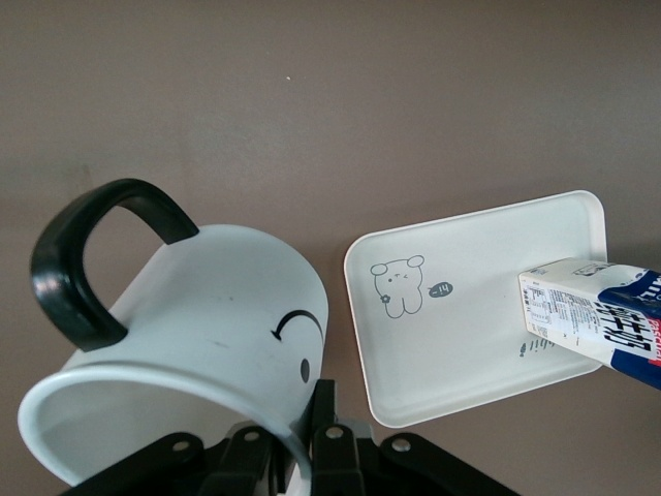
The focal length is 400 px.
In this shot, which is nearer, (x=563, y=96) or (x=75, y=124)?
(x=75, y=124)

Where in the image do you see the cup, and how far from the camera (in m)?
(217, 309), 0.129 m

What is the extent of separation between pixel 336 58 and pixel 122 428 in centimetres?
35.6

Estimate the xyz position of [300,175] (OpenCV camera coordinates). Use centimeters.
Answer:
(-3.3, -7.6, 39.6)

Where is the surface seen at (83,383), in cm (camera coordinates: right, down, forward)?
(-9.0, 4.7, 14.3)

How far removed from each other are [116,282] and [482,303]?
0.382 meters

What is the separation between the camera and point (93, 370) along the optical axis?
0.355ft

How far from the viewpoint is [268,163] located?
15.33 inches

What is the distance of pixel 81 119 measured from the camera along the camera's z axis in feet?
1.168

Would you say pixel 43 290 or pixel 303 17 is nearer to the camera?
pixel 43 290

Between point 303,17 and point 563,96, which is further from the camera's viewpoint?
point 563,96

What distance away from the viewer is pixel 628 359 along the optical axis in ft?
1.099

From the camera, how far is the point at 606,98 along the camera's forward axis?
0.442 meters

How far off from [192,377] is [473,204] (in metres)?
0.384

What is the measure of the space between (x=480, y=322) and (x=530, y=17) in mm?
330

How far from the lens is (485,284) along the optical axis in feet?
1.462

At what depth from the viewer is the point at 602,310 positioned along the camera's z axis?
35.1cm

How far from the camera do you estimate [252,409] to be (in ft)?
0.369
